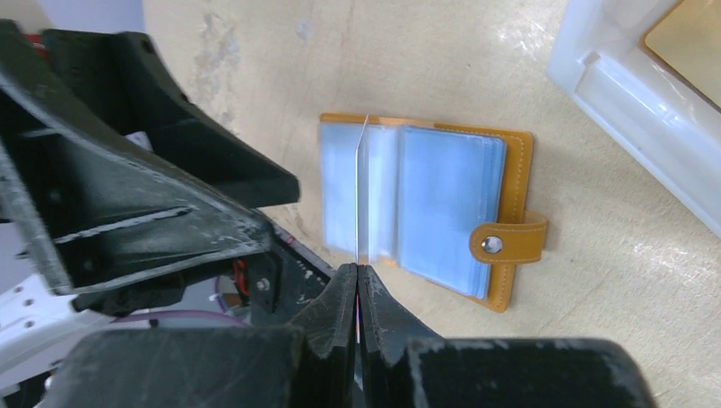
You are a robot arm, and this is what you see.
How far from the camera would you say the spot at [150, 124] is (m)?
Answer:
It's 0.204 m away.
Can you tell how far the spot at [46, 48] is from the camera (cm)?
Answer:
It's 16.0 cm away.
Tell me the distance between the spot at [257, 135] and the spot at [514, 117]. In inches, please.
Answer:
The distance is about 9.9 in.
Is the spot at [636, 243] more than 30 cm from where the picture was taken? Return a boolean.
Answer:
false
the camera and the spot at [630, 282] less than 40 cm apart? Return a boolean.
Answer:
true
